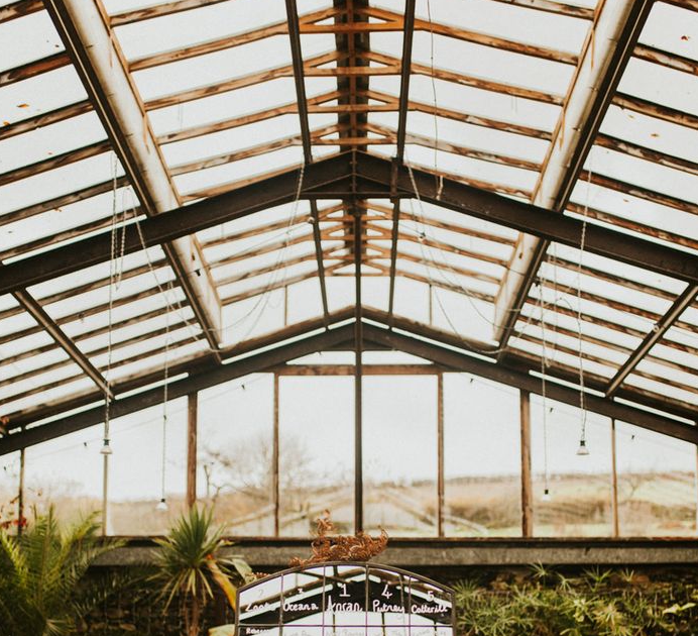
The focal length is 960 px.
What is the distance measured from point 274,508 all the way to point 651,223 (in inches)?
226

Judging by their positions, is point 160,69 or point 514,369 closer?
point 160,69

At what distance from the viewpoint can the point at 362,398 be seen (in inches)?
460

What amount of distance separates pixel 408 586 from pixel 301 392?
18.2 feet

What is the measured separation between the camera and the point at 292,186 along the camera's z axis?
337 inches

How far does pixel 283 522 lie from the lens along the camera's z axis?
1146cm

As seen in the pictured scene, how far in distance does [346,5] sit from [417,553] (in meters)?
6.39

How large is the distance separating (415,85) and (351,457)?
5.34 m

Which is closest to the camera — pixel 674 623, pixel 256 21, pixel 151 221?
pixel 256 21

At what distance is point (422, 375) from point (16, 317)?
4978 mm

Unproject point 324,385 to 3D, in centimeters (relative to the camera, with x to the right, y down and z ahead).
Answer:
(-30, 82, 1186)

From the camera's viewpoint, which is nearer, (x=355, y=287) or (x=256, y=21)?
(x=256, y=21)

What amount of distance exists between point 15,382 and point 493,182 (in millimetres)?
5389

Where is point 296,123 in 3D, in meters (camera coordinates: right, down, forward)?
(-0.45, -1.64, 8.13)

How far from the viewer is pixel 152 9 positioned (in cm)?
636

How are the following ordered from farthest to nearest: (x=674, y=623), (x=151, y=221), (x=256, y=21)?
(x=674, y=623)
(x=151, y=221)
(x=256, y=21)

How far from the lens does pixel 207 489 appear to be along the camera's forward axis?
37.9 ft

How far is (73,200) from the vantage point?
7728 mm

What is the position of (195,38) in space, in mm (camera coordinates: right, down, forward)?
(-1081, -1959, 6751)

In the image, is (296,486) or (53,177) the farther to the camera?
(296,486)

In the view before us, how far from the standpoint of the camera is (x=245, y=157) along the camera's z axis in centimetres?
824

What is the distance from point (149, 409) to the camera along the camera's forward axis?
11.6m

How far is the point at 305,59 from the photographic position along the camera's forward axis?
24.5ft
